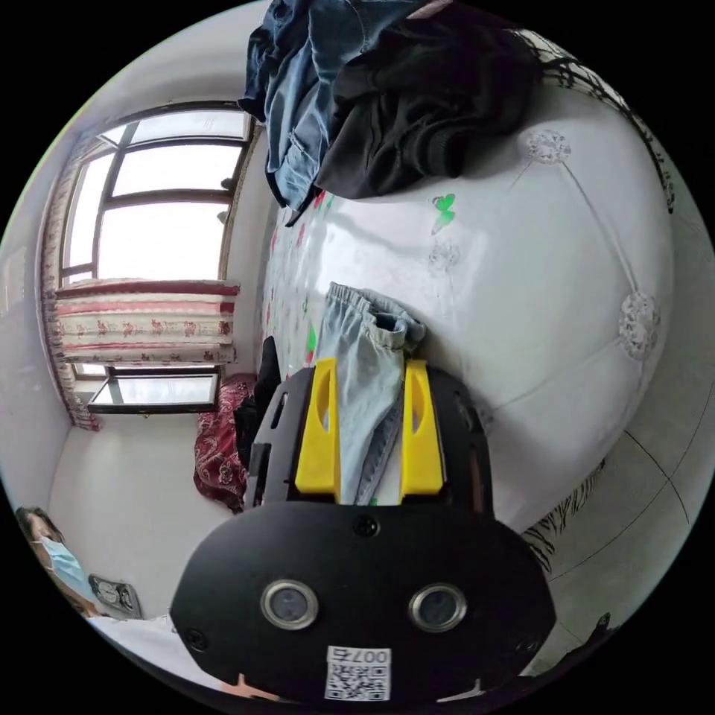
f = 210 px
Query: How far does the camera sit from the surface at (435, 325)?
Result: Around 16.9 cm.
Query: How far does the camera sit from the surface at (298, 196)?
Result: Around 59.6 cm.
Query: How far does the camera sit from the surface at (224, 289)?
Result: Around 181.0 cm.
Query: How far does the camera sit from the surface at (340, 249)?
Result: Around 34.2 cm.
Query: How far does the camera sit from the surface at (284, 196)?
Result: Around 64.9 cm.
